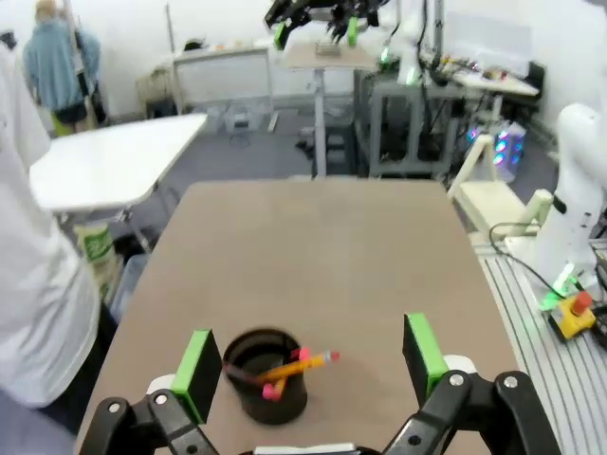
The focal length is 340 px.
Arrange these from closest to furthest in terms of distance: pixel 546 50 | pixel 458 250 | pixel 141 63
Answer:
1. pixel 458 250
2. pixel 546 50
3. pixel 141 63

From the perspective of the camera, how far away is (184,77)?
3.675 meters

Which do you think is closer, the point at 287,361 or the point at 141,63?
the point at 287,361

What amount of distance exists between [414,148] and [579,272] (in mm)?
1866

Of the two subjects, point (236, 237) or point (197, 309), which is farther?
point (236, 237)

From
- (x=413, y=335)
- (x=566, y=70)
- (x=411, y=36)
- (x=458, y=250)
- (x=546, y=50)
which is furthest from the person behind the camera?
(x=546, y=50)

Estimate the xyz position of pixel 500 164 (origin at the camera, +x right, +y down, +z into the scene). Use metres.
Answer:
(1.627, -0.587, 2.535)

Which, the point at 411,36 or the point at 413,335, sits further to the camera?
the point at 411,36

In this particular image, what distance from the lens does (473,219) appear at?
1050mm

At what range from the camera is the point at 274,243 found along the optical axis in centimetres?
62.2

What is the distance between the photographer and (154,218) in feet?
7.458

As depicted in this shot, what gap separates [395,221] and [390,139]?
2.024 meters

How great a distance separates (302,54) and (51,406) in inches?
97.98

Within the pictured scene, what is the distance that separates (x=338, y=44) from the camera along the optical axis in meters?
2.281

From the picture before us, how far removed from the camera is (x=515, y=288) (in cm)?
67.7

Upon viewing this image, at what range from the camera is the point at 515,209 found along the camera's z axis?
101.1 cm

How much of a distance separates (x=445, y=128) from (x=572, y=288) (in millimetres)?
1922

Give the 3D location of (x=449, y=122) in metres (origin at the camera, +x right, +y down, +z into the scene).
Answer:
(1.007, -0.787, 2.200)

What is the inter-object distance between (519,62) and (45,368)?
2684mm

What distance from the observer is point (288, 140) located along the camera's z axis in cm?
324.7

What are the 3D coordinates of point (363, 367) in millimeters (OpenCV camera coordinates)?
(75, 174, 424)

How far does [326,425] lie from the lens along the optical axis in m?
0.365

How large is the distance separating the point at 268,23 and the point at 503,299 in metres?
0.690
